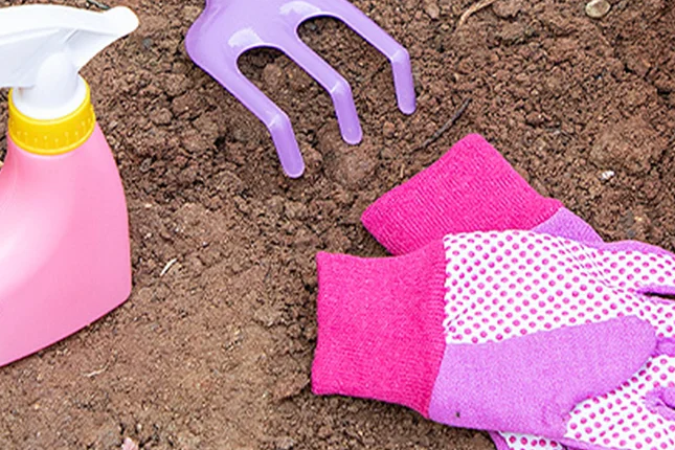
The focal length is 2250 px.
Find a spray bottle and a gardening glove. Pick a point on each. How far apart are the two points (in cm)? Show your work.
Spray bottle: pixel (37, 184), depth ~ 80.9 cm
Gardening glove: pixel (546, 347), depth ~ 81.4 cm
Offset in the image plane ~ 19.3 cm
Depth offset = 81.4 - 80.9 = 0.5 cm
Straight-line distance = sqrt(offset in the image plane**2 + depth offset**2) = sqrt(19.3**2 + 0.5**2) = 19.3 cm
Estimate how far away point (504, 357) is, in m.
0.81
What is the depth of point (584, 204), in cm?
89.0
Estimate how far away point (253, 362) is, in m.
0.84
